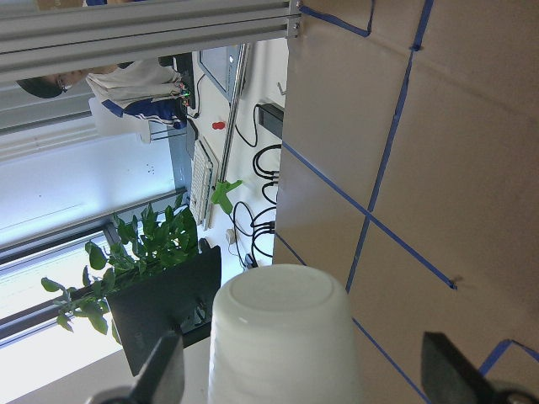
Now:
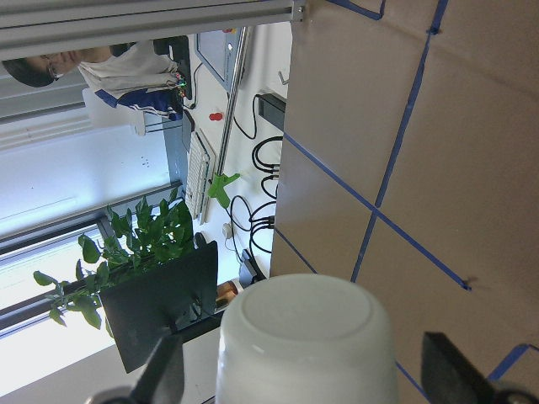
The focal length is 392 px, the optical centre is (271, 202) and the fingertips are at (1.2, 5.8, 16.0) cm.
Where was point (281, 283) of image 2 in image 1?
[264, 270]
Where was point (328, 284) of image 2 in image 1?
[301, 271]
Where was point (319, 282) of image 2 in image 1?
[295, 270]
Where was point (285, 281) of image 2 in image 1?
[267, 269]
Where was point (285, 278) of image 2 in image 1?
[268, 267]
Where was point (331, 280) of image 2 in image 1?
[305, 268]
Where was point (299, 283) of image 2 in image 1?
[278, 270]
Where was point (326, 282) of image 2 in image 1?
[300, 269]
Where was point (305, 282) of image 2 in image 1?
[283, 270]
